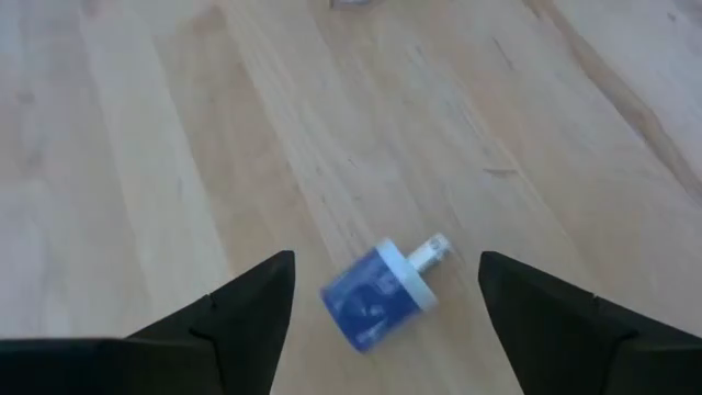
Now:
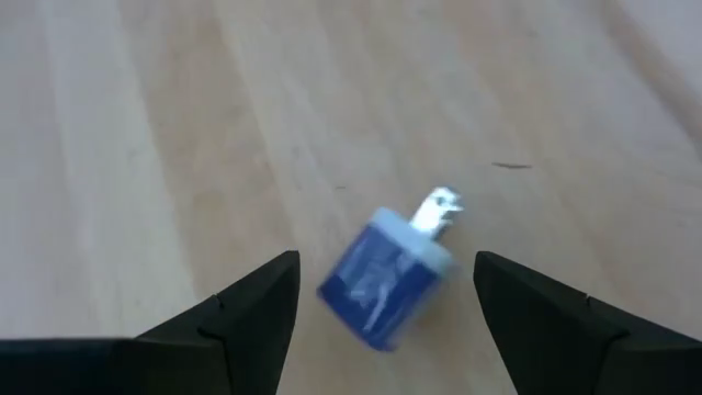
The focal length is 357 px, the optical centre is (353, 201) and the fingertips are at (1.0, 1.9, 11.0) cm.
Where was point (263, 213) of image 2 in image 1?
[294, 224]
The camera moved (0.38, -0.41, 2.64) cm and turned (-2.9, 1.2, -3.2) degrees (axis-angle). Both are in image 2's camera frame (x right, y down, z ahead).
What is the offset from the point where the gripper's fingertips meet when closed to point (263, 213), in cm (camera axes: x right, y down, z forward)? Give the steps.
Match in image 1: (294, 224)
Lens distortion: small
Corrected for the turn = (294, 224) rotated by (2.9, -1.2, 3.2) degrees = (286, 202)
Parallax in x = 286 - 263 = 23 px
Pixels from centre = 286 - 353 = -67 px
Depth = (focal length × move right - pixels from centre × move ahead) / parallax = (357 × 0.38 - (-67) × 2.64) / 23 = (135.66 - (-176.88)) / 23 = 312.54 / 23 = 13.6 cm
Right of the camera = (x - centre x) × depth / focal length = (263 - 353) × 13.6 / 357 = -3.4 cm
Down from the camera = (y - centre y) × depth / focal length = (213 - 201) × 13.6 / 357 = 0.5 cm
From the fingertips = (right, down, depth) - fingertips = (-3.4, 0.5, 13.6) - (1.0, 1.9, 11.0) = (-4.4, -1.4, 2.6) cm
Between the fingers? no
